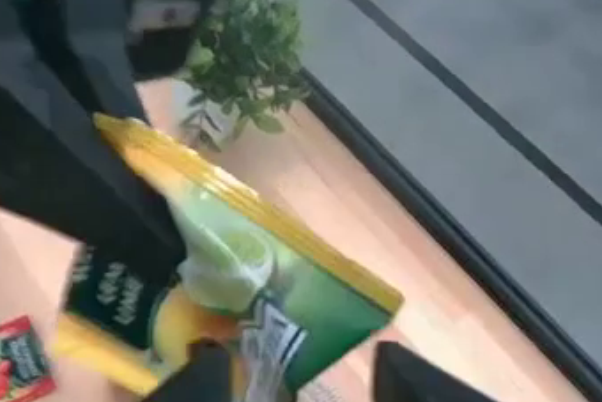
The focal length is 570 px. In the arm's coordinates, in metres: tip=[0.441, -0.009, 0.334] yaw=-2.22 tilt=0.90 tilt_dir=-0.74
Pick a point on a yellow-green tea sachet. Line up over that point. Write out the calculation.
Yellow-green tea sachet: pixel (257, 289)
Where the gripper would land: (307, 373)
Error right in the picture ≈ -0.010 m
Error up in the picture ≈ 0.016 m
Picture right, in the arm's axes = (cos(yaw), sin(yaw)) = (cos(-2.22), sin(-2.22)) = (-0.605, -0.797)
Picture up, in the arm's axes = (-sin(yaw), cos(yaw)) = (0.797, -0.605)
Move = error right * picture right + error up * picture up = -0.010 * (-0.605, -0.797) + 0.016 * (0.797, -0.605) = (0.019, -0.002) m
Target = tip + move = (0.441, -0.009) + (0.019, -0.002) = (0.460, -0.011) m
Length of the move = sqrt(0.019^2 + (-0.002)^2) = 0.019 m
Lined up already (within 0.02 m)? 0.019 < 0.02, so yes
